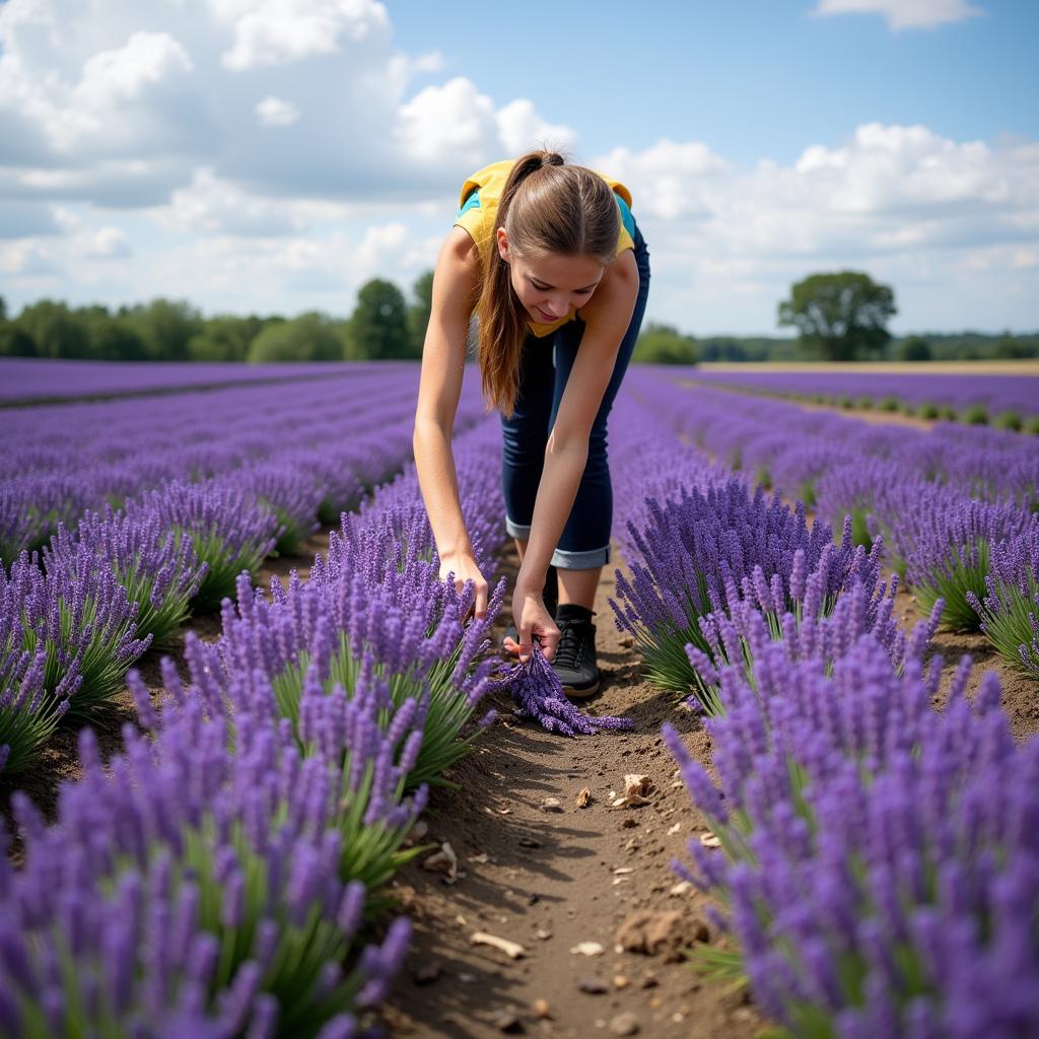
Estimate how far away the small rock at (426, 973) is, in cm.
143.9
